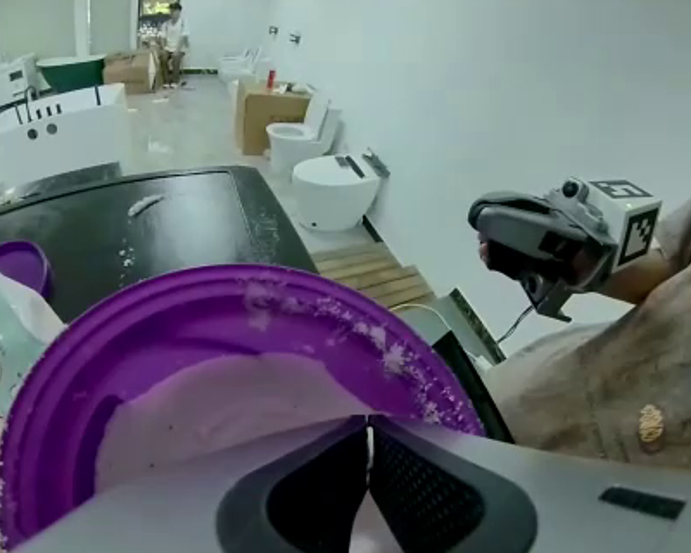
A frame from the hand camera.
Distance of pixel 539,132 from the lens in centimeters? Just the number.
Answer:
94.1
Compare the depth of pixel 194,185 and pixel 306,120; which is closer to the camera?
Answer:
pixel 194,185
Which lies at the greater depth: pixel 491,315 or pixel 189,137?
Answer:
pixel 189,137
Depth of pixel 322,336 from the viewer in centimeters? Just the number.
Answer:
12.4
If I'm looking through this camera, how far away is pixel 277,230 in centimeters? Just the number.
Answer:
34.8
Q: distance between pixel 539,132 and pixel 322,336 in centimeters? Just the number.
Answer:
140.4
